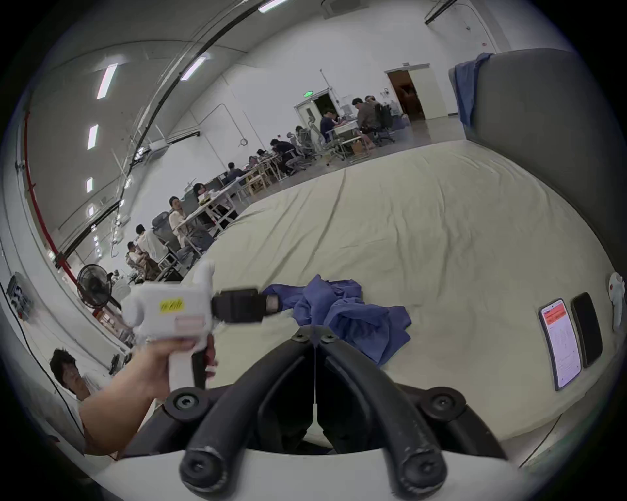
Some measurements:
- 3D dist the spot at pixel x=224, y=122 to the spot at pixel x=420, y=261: 9335mm.
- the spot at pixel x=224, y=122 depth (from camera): 6383mm.
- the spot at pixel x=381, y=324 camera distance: 282mm.
